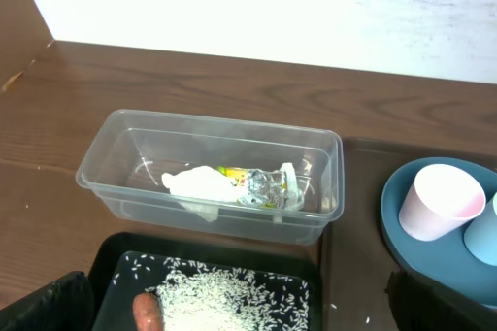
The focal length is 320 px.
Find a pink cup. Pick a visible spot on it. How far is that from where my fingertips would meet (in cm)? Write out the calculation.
Where the fingertips would meet: pixel (235, 286), depth ≈ 9.5 cm
Pink cup: pixel (446, 197), depth ≈ 37.9 cm
Ahead = object depth − fingertip depth = 37.9 − 9.5 = 28.4 cm
Right of the fingertips ≈ 25.3 cm
Down from the fingertips ≈ -0.7 cm
Distance = √(ahead² + right² + down²) = √(28.4² + 25.3² + (-0.7)²) = 38.0 cm
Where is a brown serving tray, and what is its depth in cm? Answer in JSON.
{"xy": [359, 265], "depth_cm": 40.1}
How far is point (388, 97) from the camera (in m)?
0.585
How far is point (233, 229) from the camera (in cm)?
41.1
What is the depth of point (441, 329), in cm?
7.4
